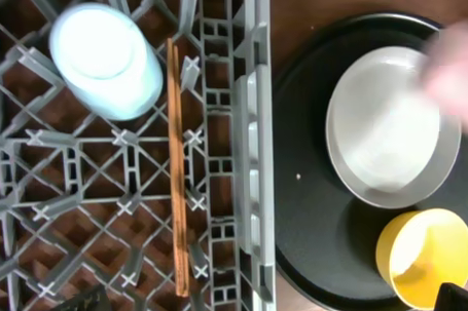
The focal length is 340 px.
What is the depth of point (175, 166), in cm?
31.0
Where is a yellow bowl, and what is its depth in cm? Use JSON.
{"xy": [424, 255], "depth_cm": 43.6}
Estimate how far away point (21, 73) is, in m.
0.289
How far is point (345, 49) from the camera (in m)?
0.380
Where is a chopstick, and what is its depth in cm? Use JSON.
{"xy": [177, 175], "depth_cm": 31.1}
